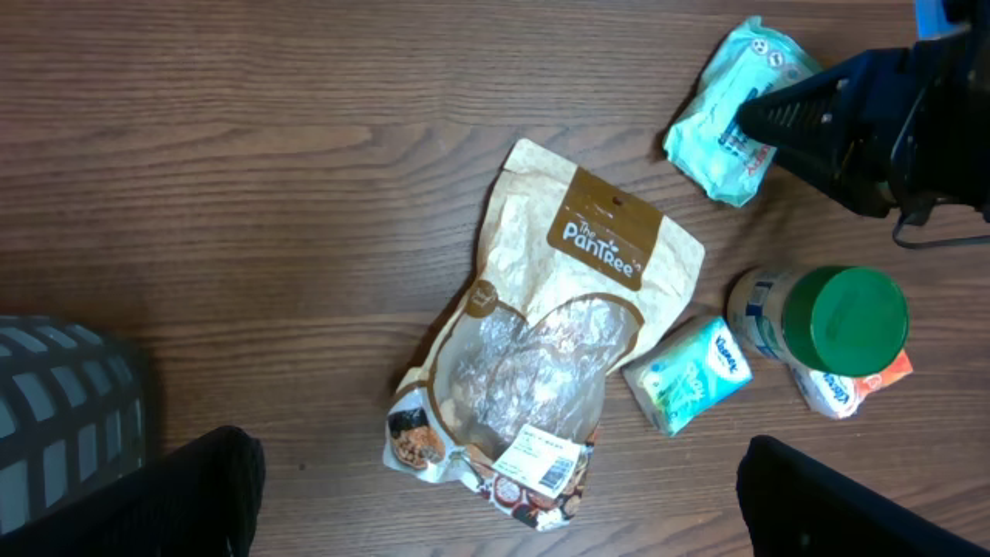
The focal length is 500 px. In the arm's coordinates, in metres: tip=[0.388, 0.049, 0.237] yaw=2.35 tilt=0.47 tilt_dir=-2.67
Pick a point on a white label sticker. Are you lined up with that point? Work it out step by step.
White label sticker: at (537, 461)
Spot straight below the gripper: (440, 331)
Error right in the image ≈ 0.058 m
Error up in the image ≈ -0.078 m
Image right, in the arm's axes = (cos(yaw), sin(yaw)) = (cos(2.35), sin(2.35)) = (-0.703, 0.711)
Image up, in the arm's axes = (-sin(yaw), cos(yaw)) = (-0.711, -0.703)
Move = error right × image right + error up × image up = 0.058 × (-0.703, 0.711) + (-0.078) × (-0.711, -0.703) = (0.015, 0.096) m
Goal = tip + move = (0.388, 0.049) + (0.015, 0.096) = (0.403, 0.145) m
Length of the move = √(0.015² + 0.096²) = 0.097 m
Lined up (within 0.02 m)? 0.097 ≥ 0.02, so no
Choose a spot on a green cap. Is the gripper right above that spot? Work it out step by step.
Green cap: at (846, 322)
Spot straight below the gripper: (440, 331)
Error right in the image ≈ 0.230 m
Error up in the image ≈ 0.010 m
Image right, in the arm's axes = (cos(yaw), sin(yaw)) = (cos(2.35), sin(2.35)) = (-0.703, 0.711)
Image up, in the arm's axes = (-sin(yaw), cos(yaw)) = (-0.711, -0.703)
Move = error right × image right + error up × image up = 0.230 × (-0.703, 0.711) + 0.010 × (-0.711, -0.703) = (-0.169, 0.157) m
Goal = tip + move = (0.388, 0.049) + (-0.169, 0.157) = (0.219, 0.206) m
Length of the move = √((-0.169)² + 0.157²) = 0.231 m
Lined up (within 0.02 m)? 0.231 ≥ 0.02, so no
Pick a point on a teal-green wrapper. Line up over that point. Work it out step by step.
Teal-green wrapper: at (761, 62)
Spot straight below the gripper: (440, 331)
Error right in the image ≈ 0.213 m
Error up in the image ≈ 0.182 m
Image right, in the arm's axes = (cos(yaw), sin(yaw)) = (cos(2.35), sin(2.35)) = (-0.703, 0.711)
Image up, in the arm's axes = (-sin(yaw), cos(yaw)) = (-0.711, -0.703)
Move = error right × image right + error up × image up = 0.213 × (-0.703, 0.711) + 0.182 × (-0.711, -0.703) = (-0.279, 0.023) m
Goal = tip + move = (0.388, 0.049) + (-0.279, 0.023) = (0.109, 0.072) m
Length of the move = √((-0.279)² + 0.023²) = 0.280 m
Lined up before moving (within 0.02 m)? 0.280 ≥ 0.02, so no
